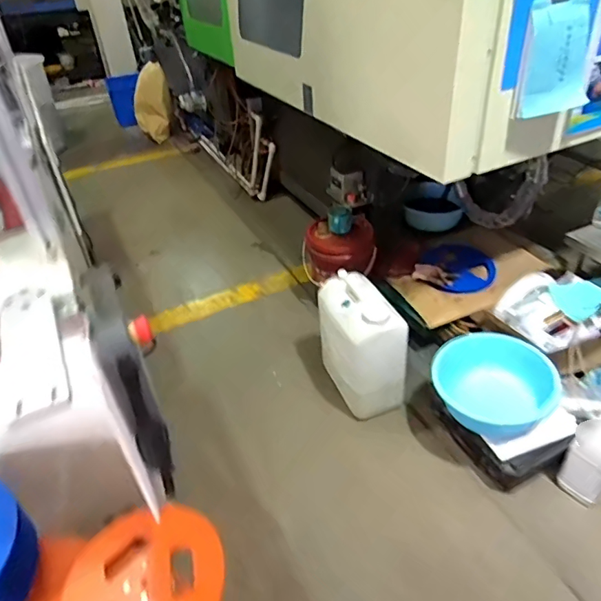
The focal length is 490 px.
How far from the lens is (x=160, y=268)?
2330mm

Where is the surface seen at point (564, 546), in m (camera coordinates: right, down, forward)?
(0.717, 0.666, 1.339)

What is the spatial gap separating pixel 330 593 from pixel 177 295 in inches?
56.79

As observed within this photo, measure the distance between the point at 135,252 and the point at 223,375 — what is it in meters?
1.021

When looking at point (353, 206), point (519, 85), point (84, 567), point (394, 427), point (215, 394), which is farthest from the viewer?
point (353, 206)

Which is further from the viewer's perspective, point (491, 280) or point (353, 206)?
point (353, 206)

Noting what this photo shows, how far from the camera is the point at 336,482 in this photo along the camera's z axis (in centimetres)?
150.1

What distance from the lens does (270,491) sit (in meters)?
1.524

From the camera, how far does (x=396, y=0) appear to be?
1268 millimetres

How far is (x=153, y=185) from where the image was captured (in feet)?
8.424

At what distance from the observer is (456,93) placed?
46.89 inches

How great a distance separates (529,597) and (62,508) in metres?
1.197

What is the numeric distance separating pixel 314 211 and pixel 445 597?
6.006ft

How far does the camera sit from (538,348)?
1.500m

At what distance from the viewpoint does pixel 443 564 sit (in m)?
1.346

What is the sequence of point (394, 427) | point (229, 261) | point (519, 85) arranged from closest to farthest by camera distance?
point (519, 85), point (394, 427), point (229, 261)

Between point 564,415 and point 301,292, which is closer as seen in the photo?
point 564,415

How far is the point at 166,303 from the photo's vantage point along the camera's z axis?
2287mm

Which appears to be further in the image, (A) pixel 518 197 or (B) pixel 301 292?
(B) pixel 301 292

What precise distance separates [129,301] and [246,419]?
0.891m

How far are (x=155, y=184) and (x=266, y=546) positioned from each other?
6.136 ft

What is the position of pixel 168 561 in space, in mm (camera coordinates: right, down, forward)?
(-235, 463, 889)

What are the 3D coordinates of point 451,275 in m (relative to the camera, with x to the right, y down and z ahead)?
(0.583, -0.100, 1.864)
